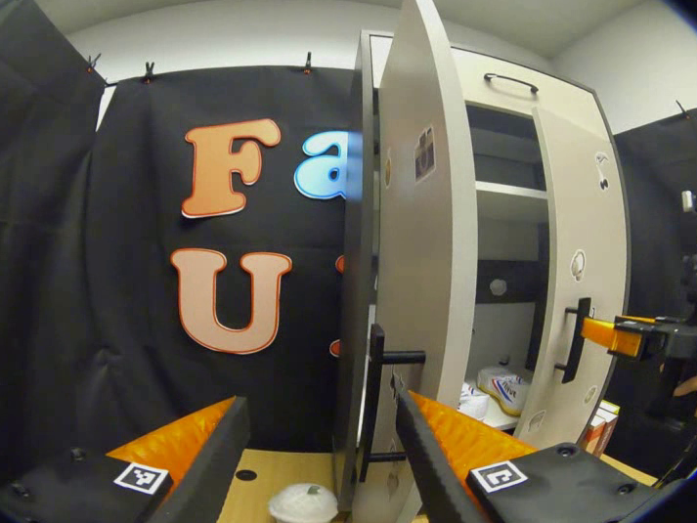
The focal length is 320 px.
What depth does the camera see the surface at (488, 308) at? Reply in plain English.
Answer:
Measured from the camera, the surface at (488, 308) is 73.7 cm away.
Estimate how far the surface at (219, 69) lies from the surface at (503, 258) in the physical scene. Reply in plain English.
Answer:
The distance of the surface at (503, 258) from the surface at (219, 69) is about 104.6 cm.
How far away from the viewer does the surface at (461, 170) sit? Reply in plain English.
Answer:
The distance from the camera to the surface at (461, 170) comes out to 16.4 cm.
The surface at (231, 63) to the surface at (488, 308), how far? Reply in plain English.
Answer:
The estimated distance from the surface at (488, 308) to the surface at (231, 63) is 117.8 cm.
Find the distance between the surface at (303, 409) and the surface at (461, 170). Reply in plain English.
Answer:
The segment joining the surface at (303, 409) and the surface at (461, 170) has a length of 86.7 cm.
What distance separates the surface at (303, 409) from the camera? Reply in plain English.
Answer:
The scene depth at the surface at (303, 409) is 81.0 cm.
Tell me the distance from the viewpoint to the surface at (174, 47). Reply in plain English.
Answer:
The surface at (174, 47) is at a depth of 75.6 cm.
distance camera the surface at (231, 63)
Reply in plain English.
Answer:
The surface at (231, 63) is at a depth of 81.3 cm.
